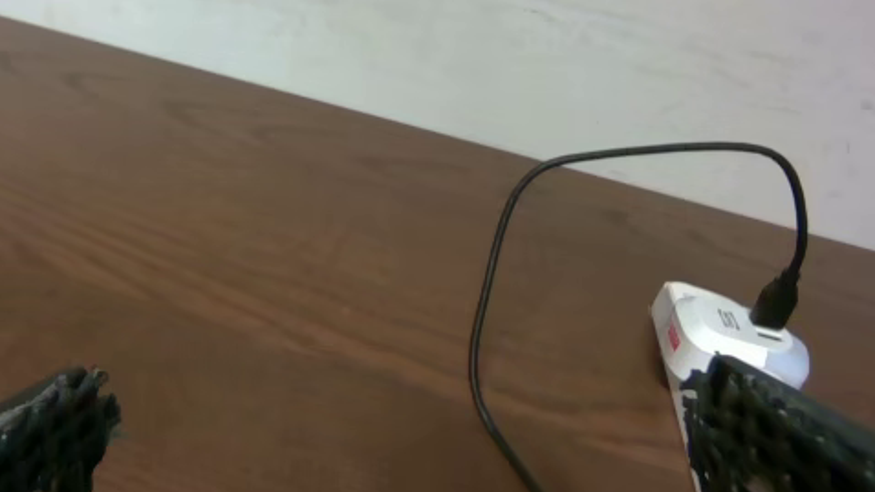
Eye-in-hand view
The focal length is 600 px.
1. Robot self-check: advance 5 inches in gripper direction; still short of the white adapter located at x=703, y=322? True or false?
True.
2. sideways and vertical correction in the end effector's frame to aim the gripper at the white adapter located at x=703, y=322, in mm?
You'd move 174 millimetres to the right and 125 millimetres down.
